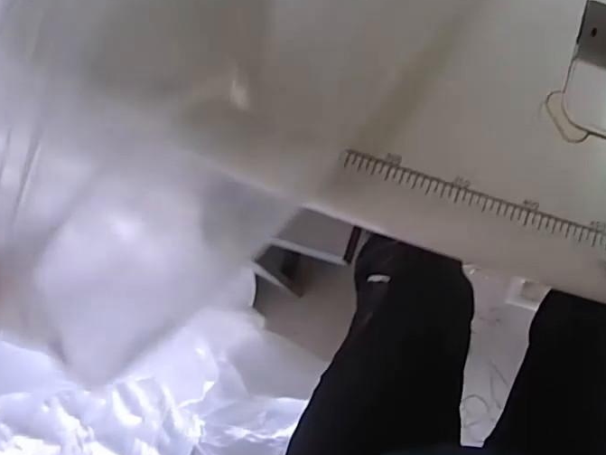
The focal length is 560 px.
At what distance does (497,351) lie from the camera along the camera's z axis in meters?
0.981

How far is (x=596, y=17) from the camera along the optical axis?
1.216 ft

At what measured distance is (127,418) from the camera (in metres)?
1.053

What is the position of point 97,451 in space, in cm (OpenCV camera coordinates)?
(-44.4, 46.4, 103.1)

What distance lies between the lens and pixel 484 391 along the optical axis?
0.973 m

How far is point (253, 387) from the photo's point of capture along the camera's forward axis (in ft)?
3.241

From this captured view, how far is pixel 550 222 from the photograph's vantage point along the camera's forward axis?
0.350 m

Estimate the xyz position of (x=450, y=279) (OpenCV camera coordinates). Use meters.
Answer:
(0.152, 0.056, 0.570)

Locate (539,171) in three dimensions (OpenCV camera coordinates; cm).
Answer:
(16.3, -3.7, 35.9)

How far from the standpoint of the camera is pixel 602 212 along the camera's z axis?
34.3cm

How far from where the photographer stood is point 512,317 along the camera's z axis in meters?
0.967

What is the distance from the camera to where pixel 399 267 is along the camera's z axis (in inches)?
22.10
